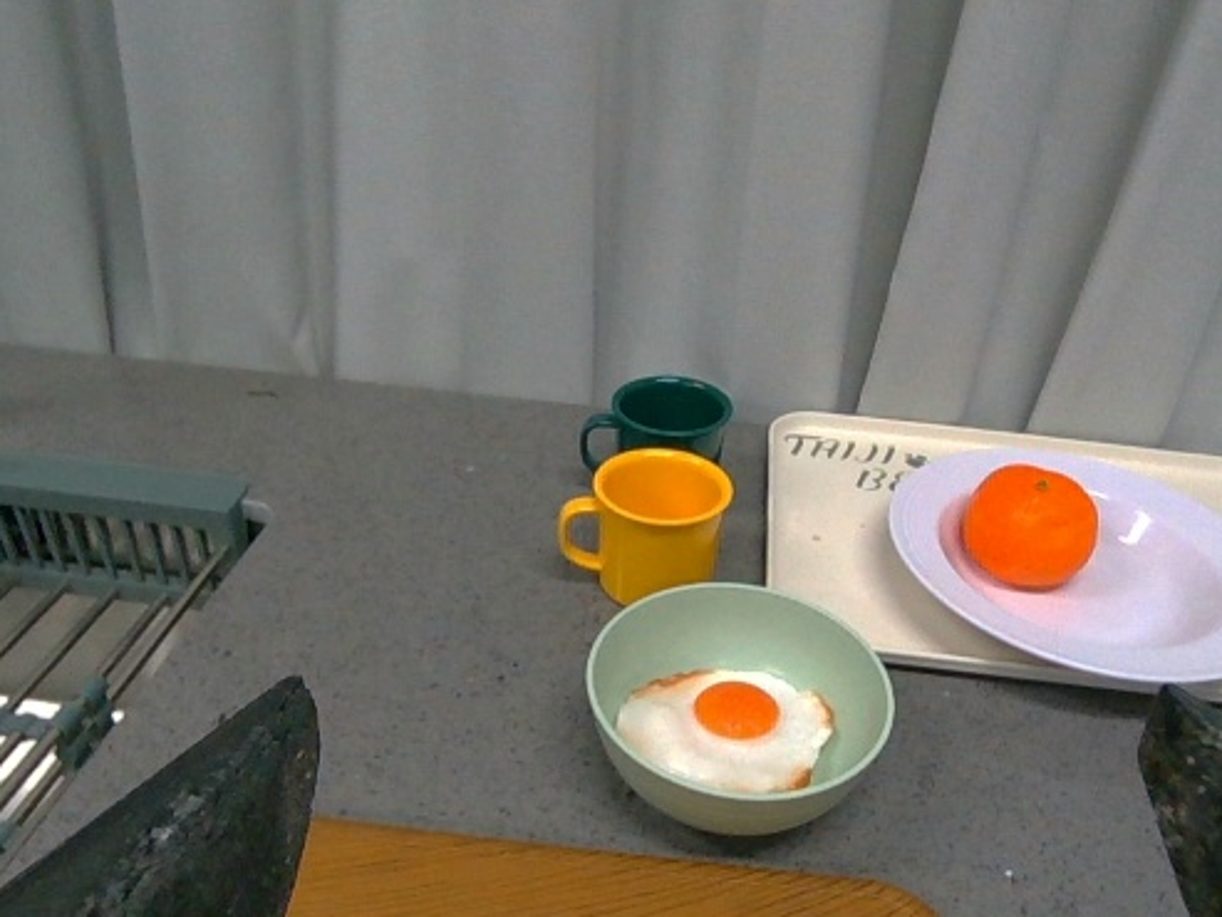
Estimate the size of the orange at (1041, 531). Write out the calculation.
True size: about 7.1 cm
Edges: (968, 507), (1093, 548)
Apparent size = sqrt((1093 - 968)^2 + (548 - 507)^2) = 132 px
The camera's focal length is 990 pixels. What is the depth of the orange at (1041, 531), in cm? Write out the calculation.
Depth = focal length * true size / apparent size = 990 * 7.1 / 132 = 53.2 cm
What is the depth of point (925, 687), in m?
0.524
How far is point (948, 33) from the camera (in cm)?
60.9
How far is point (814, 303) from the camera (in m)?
0.703
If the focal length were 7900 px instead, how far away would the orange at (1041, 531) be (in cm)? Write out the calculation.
Depth = focal length * true size / apparent size = 7900 * 7.1 / 132 = 424.9 cm
